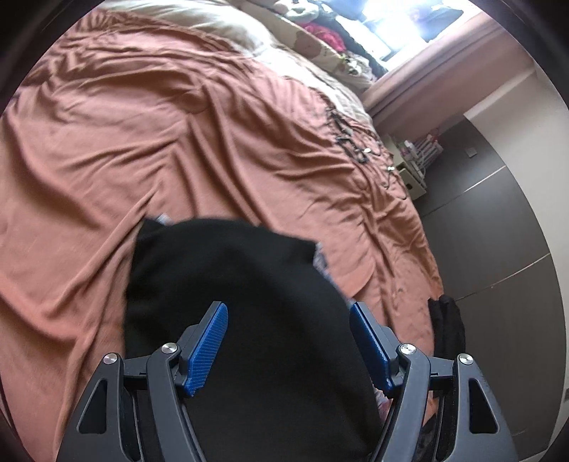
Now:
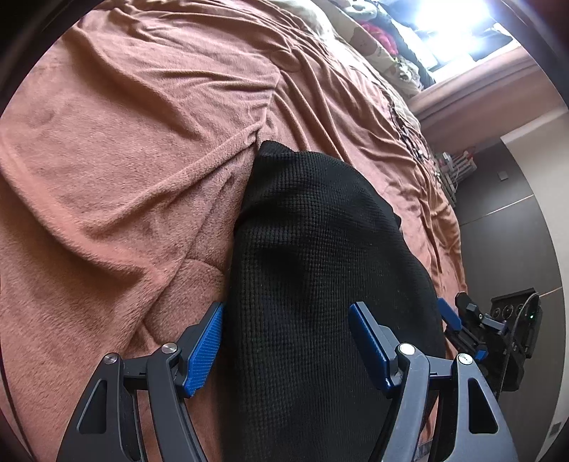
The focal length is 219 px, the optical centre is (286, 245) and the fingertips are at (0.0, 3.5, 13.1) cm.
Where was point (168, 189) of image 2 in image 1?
[82, 279]
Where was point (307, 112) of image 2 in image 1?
[205, 157]
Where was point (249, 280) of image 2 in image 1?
[138, 341]
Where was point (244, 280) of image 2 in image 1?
[135, 341]
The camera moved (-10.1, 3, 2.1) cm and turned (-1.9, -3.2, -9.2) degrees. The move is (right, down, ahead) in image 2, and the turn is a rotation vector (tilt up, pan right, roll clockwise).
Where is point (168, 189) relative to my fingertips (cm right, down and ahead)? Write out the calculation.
In image 1: (82, 279)
Lens distortion: too large to triangulate
Depth by eye ≈ 11.1 cm
Right of the camera ≈ -6.8 cm
Down from the camera ≈ -3.3 cm
Offset = (right, down, depth) − fingertips = (-6.8, -3.3, 11.1) − (0.0, 3.5, 13.1) = (-6.8, -6.8, -2.0) cm
Between the fingers? no
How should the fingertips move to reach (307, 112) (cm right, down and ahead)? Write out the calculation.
In image 1: (205, 157)
Lens distortion: too large to triangulate
Depth by eye ≈ 24.4 cm
Right of the camera ≈ 2.8 cm
Down from the camera ≈ -17.2 cm
Offset = (right, down, depth) − fingertips = (2.8, -17.2, 24.4) − (0.0, 3.5, 13.1) = (2.8, -20.7, 11.3) cm
Between the fingers? no
